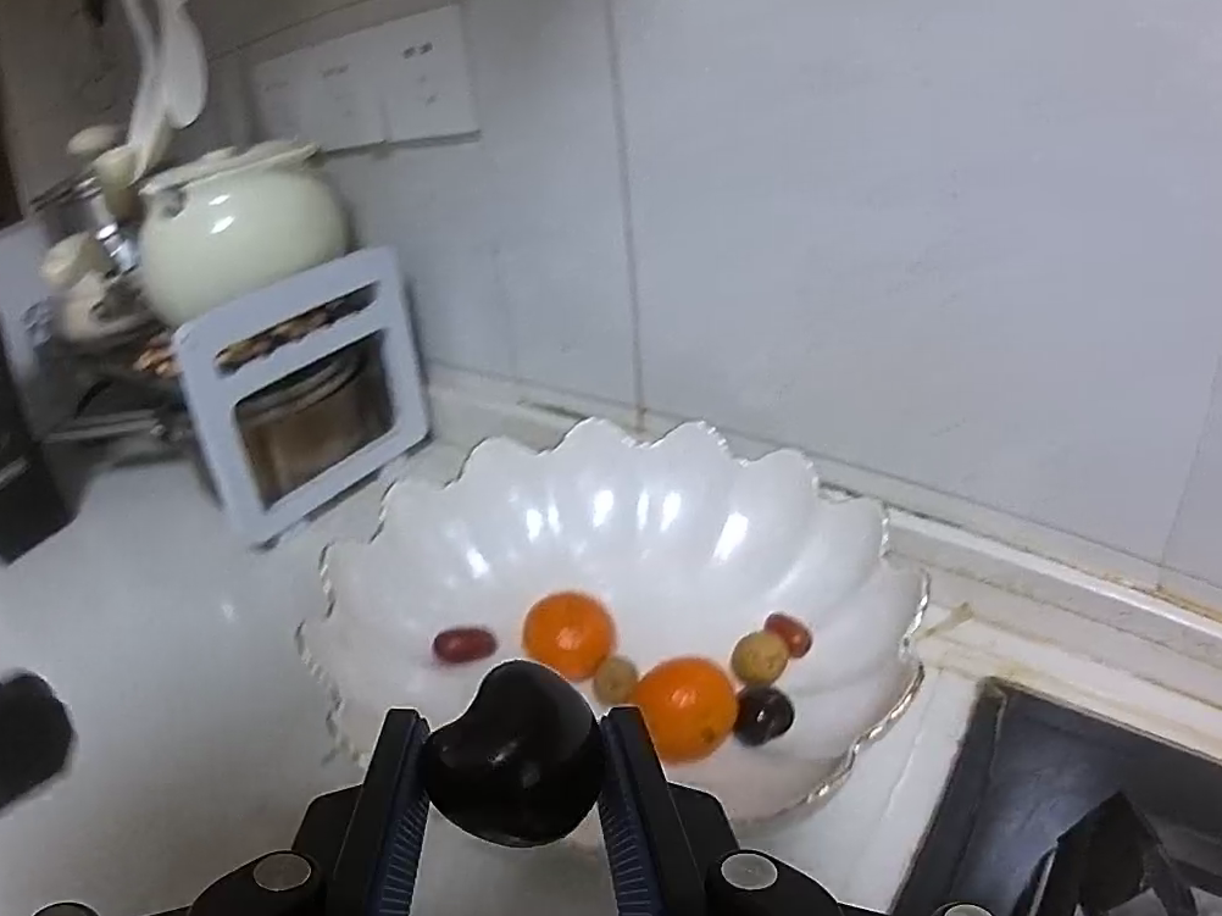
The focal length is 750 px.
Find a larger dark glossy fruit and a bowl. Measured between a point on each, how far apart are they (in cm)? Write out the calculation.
Larger dark glossy fruit: pixel (511, 767), depth ≈ 10.6 cm
Bowl: pixel (625, 493), depth ≈ 43.7 cm
Gap in the image plane ≈ 8.5 cm
Depth gap = 43.7 - 10.6 = 33.1 cm
Straight-line distance = √(gap in the image plane² + depth gap²) = √(8.5² + 33.1²) = 34.2 cm
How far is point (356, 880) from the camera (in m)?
0.077
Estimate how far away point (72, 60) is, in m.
0.543
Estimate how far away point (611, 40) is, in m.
0.352
